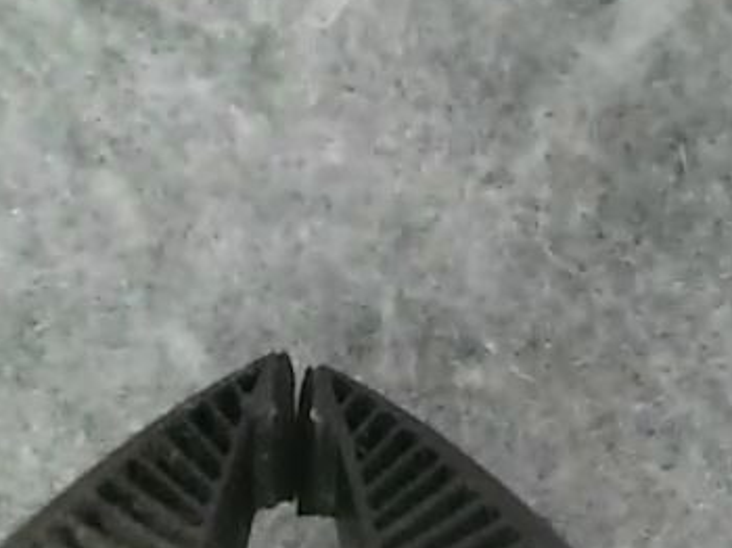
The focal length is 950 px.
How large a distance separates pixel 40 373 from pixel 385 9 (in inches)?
2.71

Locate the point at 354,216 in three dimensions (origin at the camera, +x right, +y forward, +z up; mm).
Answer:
(-2, 133, 8)

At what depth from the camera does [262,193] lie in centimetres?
13.1

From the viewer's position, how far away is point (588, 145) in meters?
0.141

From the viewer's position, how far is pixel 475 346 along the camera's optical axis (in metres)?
0.138

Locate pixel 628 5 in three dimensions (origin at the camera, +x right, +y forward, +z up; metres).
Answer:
(0.039, 0.142, 0.040)

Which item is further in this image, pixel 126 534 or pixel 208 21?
pixel 208 21

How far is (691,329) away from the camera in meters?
0.145

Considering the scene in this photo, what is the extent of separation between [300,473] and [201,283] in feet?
0.094

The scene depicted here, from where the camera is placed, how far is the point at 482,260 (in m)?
0.138

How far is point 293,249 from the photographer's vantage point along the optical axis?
13.2cm

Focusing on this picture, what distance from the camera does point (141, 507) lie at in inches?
3.81

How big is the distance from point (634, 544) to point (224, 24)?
96 mm

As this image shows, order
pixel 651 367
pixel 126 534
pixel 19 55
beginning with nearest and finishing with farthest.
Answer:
pixel 126 534, pixel 19 55, pixel 651 367

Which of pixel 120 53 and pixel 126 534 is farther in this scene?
pixel 120 53

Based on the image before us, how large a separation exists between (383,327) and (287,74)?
3.8cm

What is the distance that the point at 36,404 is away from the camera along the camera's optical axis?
0.409 ft

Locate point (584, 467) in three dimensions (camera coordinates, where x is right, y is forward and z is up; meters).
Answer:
(0.032, 0.141, -0.028)

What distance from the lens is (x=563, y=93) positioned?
14.0cm

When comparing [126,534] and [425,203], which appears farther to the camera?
[425,203]

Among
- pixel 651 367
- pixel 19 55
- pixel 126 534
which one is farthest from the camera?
pixel 651 367

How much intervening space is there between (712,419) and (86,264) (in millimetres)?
94

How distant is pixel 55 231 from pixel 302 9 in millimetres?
45
